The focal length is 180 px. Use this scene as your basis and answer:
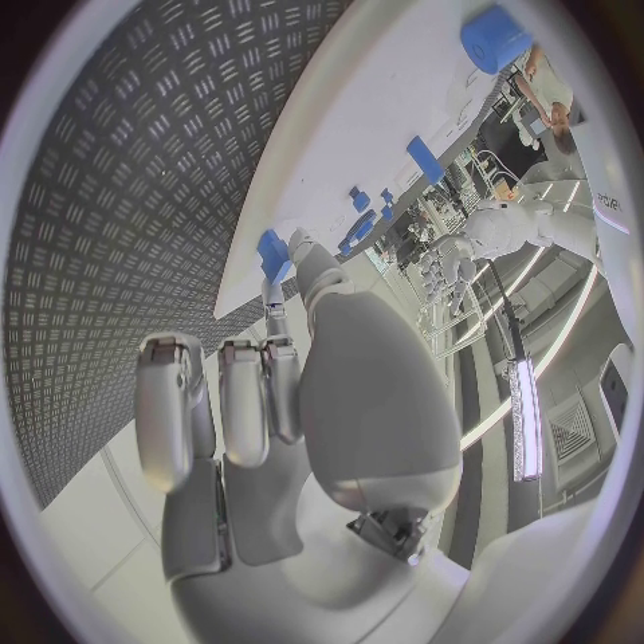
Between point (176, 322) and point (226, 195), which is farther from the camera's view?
point (176, 322)

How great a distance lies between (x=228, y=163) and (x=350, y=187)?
0.094m

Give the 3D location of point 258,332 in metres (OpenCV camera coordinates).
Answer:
(-0.323, 0.040, 0.975)

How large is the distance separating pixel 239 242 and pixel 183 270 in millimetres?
39

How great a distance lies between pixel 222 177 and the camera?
0.067 metres

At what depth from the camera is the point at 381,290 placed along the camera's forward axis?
1.410 m

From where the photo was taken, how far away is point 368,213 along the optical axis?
267 mm

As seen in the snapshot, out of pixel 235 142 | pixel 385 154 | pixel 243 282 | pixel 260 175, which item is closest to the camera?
pixel 235 142

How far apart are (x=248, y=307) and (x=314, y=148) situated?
19.4cm

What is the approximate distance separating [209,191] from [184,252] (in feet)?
0.110

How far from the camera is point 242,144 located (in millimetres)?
61

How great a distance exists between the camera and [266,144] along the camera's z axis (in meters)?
0.069

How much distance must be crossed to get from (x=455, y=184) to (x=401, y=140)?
0.863m

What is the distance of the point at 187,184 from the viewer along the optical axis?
0.056m

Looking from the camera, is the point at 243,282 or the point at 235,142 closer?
the point at 235,142

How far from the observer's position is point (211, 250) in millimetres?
100

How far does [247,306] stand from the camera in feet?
0.743

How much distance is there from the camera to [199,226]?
0.257 ft

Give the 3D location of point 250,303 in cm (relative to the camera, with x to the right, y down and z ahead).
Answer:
(-8.6, -2.0, 22.6)

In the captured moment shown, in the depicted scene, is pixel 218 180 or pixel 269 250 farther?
pixel 269 250

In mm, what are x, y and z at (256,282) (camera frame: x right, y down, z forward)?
(-62, -34, 182)

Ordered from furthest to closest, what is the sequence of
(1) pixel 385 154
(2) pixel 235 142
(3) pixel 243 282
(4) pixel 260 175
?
(3) pixel 243 282, (1) pixel 385 154, (4) pixel 260 175, (2) pixel 235 142

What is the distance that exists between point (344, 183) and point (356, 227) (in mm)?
174
